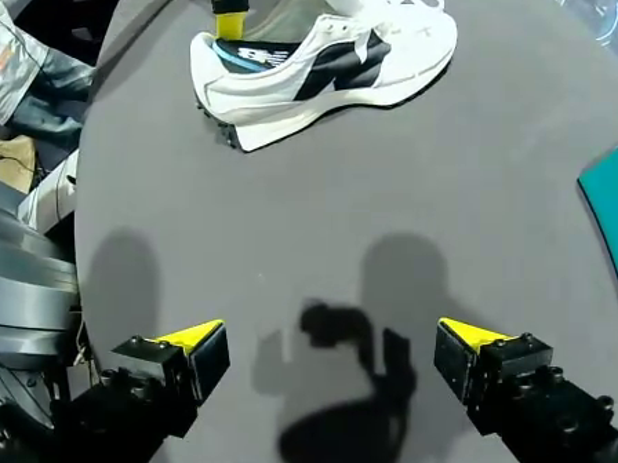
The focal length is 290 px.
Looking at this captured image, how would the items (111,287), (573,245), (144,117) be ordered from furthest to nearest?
(144,117) → (111,287) → (573,245)

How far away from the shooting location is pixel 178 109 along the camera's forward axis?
32.9cm

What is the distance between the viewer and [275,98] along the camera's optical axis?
0.23 m

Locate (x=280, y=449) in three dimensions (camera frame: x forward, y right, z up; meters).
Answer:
(0.214, -0.030, -0.202)

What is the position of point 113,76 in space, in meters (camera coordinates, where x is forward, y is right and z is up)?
(0.392, -0.366, 0.277)

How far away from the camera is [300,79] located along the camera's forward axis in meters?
0.22

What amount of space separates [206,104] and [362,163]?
157mm

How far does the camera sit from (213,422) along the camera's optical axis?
9.02 inches

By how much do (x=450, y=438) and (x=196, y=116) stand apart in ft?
1.44

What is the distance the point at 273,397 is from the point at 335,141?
0.817 feet

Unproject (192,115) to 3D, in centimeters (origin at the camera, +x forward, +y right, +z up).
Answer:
(32.2, -14.6, 14.2)

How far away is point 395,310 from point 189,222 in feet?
0.70

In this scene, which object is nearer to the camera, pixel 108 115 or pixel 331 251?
pixel 331 251

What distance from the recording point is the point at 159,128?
12.87 inches

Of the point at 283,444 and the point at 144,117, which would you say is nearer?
the point at 283,444

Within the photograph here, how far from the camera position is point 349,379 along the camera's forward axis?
0.22m

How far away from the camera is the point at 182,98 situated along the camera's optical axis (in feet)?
1.09

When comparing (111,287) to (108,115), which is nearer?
(111,287)

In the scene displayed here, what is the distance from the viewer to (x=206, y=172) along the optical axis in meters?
0.29

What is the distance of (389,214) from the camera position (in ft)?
0.83

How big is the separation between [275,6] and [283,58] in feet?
0.85

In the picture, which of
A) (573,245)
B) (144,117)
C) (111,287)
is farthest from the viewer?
(144,117)

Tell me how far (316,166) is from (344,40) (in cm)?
12.1
